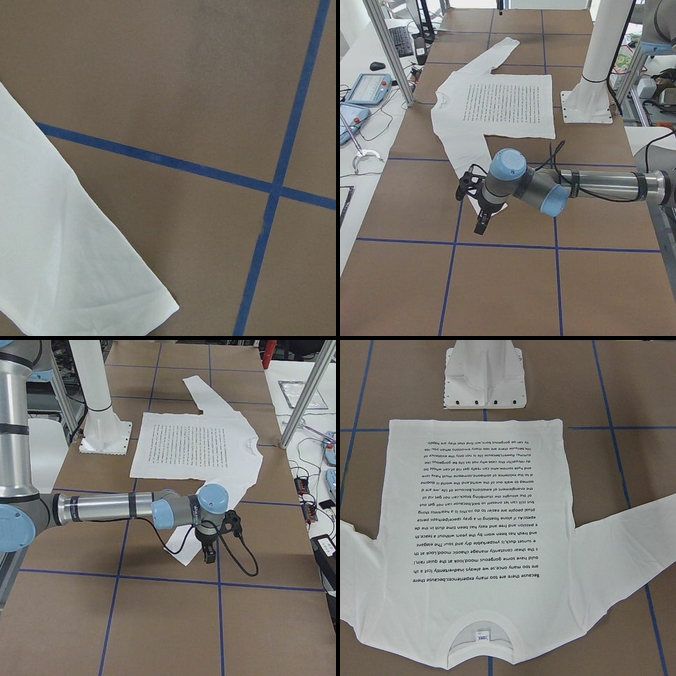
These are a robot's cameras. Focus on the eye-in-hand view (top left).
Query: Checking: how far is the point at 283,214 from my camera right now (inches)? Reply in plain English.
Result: The estimated depth of the point at 283,214 from the camera is 12.3 in.
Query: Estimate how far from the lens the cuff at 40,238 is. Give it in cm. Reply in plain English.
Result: The z-distance from the camera to the cuff at 40,238 is 32.1 cm.
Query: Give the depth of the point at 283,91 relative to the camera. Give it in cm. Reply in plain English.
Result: The point at 283,91 sits 31.4 cm from the camera.
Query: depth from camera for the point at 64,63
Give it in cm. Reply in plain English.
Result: The point at 64,63 appears at a camera distance of 32.4 cm.
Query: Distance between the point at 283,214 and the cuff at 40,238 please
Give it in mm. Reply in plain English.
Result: Between the point at 283,214 and the cuff at 40,238, the distance is 239 mm.
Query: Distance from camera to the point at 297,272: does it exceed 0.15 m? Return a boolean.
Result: True
